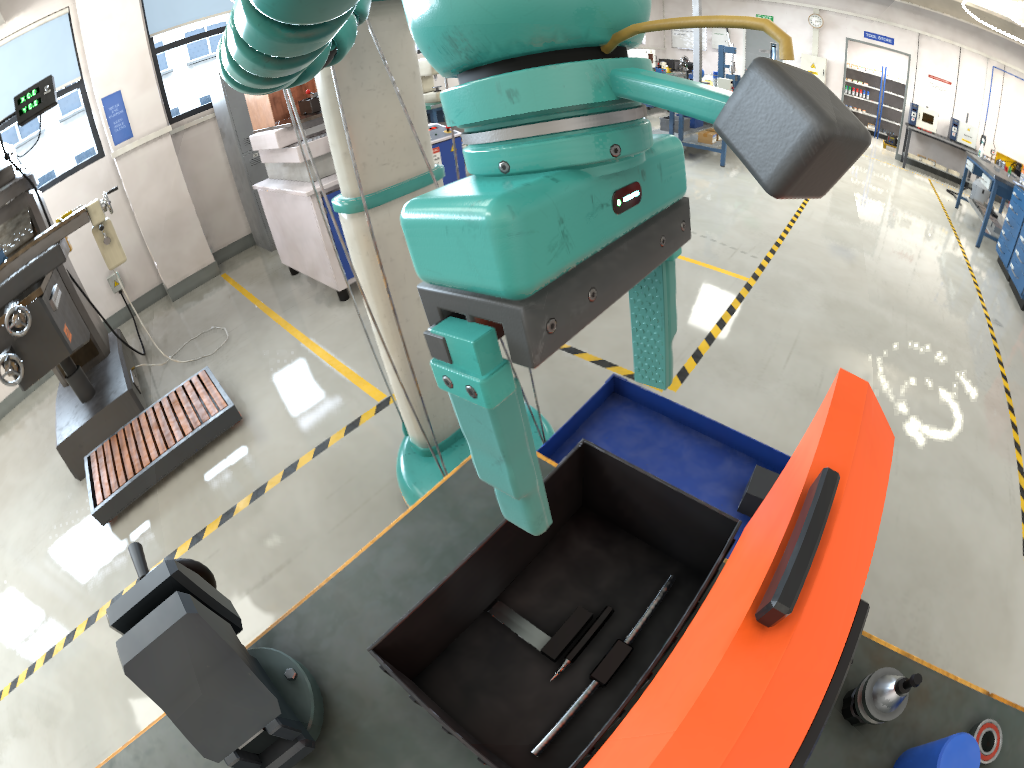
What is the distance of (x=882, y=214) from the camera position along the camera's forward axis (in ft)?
11.190

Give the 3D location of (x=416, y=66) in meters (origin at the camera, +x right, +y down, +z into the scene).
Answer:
(-0.210, -0.698, 0.828)

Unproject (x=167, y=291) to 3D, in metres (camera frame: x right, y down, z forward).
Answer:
(-2.917, -0.783, 3.072)

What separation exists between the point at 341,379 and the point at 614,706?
1.961 m

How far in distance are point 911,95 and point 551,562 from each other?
10000 millimetres

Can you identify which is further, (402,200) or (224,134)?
(224,134)

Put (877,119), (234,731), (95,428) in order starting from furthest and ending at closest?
(877,119)
(95,428)
(234,731)

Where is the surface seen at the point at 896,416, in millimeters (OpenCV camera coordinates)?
(1720, 145, 1546)

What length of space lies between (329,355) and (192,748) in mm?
2074

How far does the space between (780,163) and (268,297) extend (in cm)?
336.3

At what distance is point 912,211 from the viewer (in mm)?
3566

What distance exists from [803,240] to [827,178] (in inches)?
145.30

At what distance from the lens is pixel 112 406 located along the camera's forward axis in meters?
1.805

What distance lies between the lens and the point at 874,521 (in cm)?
19.6

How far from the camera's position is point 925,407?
5.090ft

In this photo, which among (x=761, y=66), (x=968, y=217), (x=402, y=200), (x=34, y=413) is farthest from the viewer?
(x=968, y=217)

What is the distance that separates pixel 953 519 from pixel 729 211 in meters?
2.949

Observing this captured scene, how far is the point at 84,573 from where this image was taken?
4.139 feet

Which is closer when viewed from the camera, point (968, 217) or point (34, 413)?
point (34, 413)

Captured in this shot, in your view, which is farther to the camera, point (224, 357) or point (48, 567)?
point (224, 357)

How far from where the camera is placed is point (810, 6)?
5.120m

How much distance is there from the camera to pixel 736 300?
7.558 ft

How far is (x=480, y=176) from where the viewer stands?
134mm
